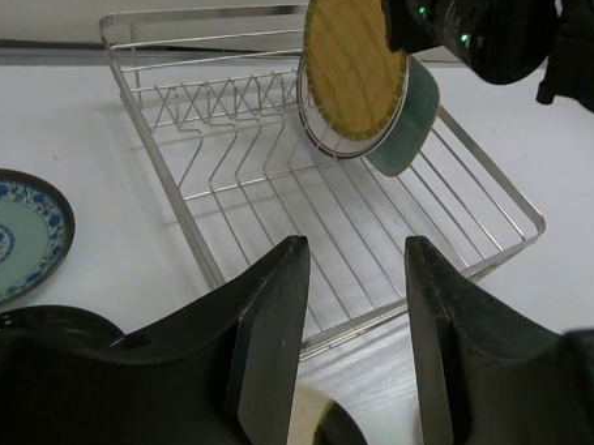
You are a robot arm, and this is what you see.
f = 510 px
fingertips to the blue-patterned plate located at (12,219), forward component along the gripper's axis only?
0.180 metres

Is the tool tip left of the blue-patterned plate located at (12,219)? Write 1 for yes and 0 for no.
0

